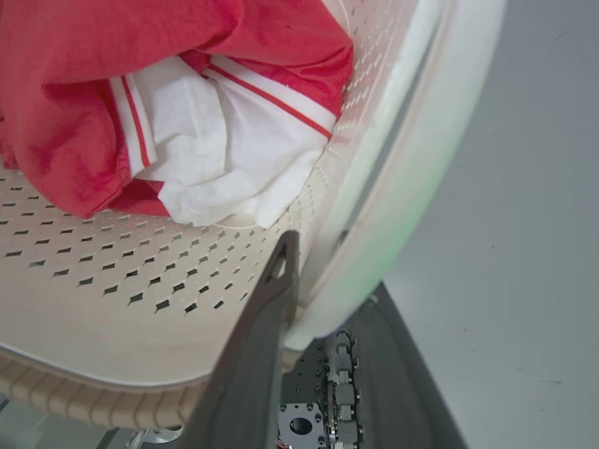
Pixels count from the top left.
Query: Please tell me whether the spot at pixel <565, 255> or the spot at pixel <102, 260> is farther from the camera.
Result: The spot at pixel <565, 255>
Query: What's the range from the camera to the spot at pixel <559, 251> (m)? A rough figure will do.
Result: About 0.37 m
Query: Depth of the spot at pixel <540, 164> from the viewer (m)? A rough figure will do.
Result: About 0.39 m
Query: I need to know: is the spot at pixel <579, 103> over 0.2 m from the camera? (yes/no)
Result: Yes
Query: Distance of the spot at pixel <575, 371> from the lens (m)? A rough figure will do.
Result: About 0.37 m
